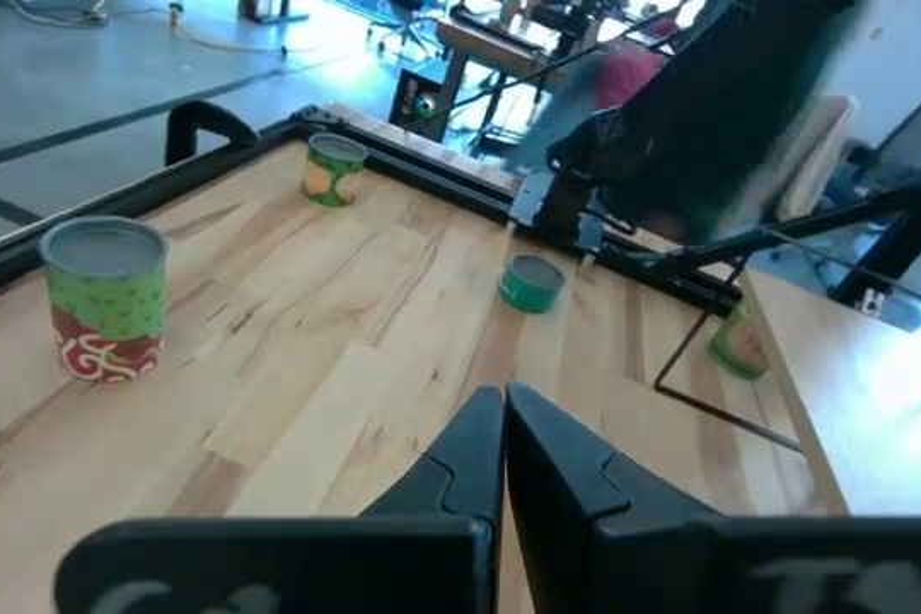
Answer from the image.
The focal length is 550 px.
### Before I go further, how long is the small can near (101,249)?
It's 4.1 in long.

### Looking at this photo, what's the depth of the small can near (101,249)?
I'd say 13.0 in.

